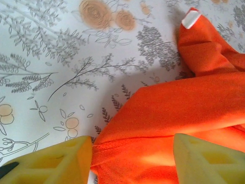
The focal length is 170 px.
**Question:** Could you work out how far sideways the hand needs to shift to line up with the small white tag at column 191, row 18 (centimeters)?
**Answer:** 8.6 cm to the right

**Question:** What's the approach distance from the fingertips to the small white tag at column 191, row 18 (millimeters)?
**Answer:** 182 mm

